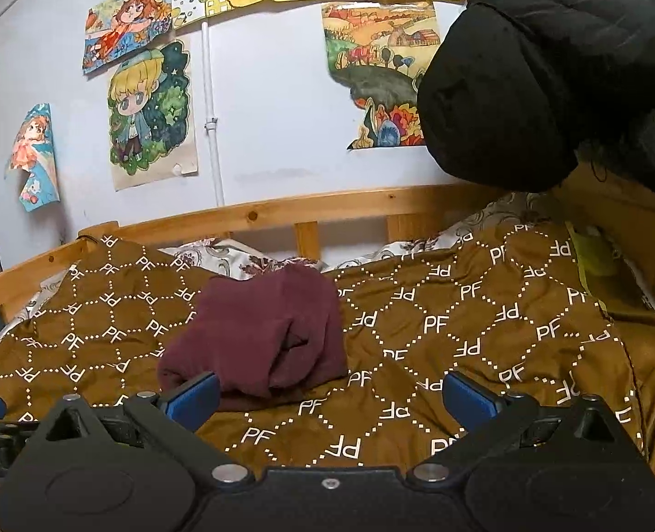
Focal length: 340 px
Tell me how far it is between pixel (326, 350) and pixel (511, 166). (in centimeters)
34.2 cm.
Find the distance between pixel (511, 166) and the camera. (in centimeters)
40.1 cm.
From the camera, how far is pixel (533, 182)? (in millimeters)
414 mm.
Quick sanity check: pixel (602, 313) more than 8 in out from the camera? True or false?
True.
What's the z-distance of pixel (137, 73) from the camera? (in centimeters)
66.7 cm.
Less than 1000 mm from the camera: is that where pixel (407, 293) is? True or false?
True.
